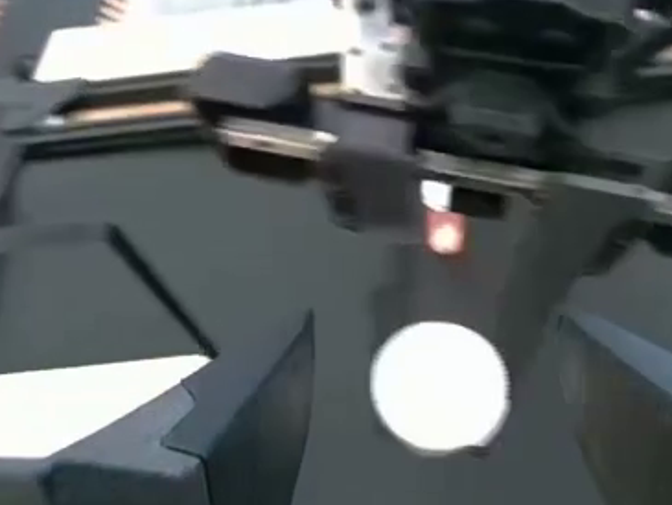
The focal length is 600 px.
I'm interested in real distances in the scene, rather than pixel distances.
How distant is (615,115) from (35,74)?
54.8 centimetres

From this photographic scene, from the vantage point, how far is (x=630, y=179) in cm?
18.0

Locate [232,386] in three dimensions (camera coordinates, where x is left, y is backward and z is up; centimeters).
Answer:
(1.3, -7.6, -1.7)

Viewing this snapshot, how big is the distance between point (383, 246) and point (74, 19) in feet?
7.061

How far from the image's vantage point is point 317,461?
0.357 metres

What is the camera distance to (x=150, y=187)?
49.5 centimetres

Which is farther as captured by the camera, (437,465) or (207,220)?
(207,220)

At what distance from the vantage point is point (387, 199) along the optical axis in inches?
7.03

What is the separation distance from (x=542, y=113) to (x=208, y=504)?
0.142 metres

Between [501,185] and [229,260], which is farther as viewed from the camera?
[229,260]

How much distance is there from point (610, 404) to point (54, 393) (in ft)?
1.120

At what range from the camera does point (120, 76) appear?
56.0 cm

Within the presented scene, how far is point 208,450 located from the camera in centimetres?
6.2

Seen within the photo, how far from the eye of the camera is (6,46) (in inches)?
83.83

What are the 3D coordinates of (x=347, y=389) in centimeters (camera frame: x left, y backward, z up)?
(-0.8, -38.0, -8.7)

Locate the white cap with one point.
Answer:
(439, 386)

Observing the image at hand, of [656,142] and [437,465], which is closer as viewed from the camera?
[437,465]

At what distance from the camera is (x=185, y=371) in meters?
0.349
